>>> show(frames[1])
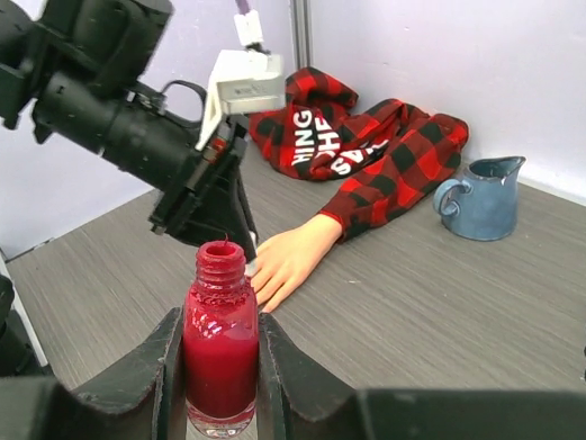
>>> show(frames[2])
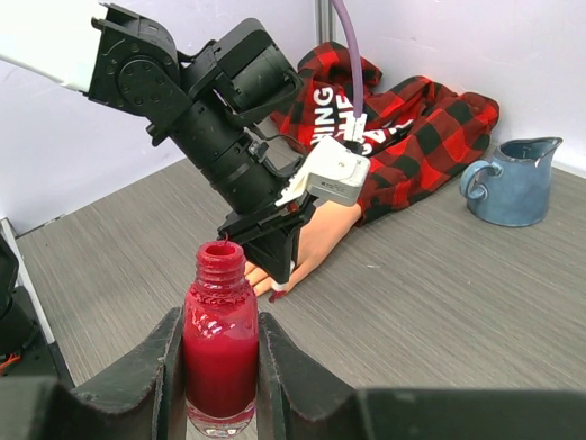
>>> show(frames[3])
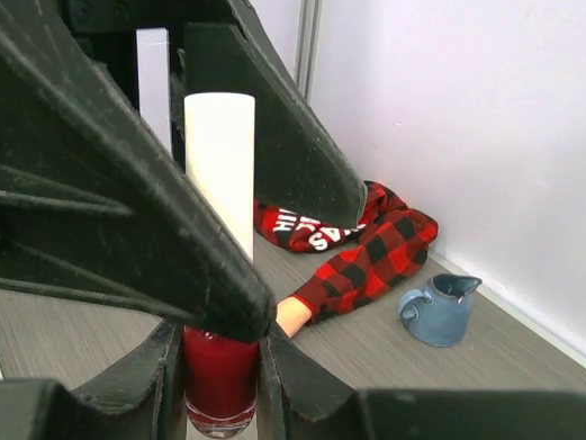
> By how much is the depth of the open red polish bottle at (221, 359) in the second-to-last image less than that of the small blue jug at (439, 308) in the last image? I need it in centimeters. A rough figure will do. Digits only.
50
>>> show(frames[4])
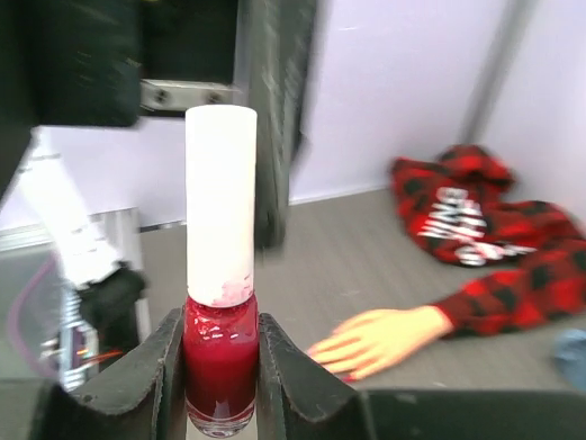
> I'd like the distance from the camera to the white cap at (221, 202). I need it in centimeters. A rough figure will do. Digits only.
9
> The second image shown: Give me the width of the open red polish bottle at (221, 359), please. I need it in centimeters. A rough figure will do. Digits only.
2
